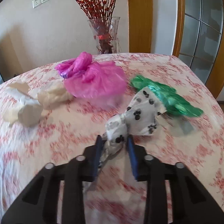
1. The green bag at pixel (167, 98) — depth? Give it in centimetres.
14.0 cm
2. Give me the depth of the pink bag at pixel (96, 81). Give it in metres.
0.158 m
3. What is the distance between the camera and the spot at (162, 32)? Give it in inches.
21.3 in
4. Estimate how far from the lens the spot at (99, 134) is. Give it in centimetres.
14.2 cm
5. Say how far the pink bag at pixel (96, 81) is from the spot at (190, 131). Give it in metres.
0.168 m
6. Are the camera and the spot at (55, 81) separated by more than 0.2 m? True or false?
True
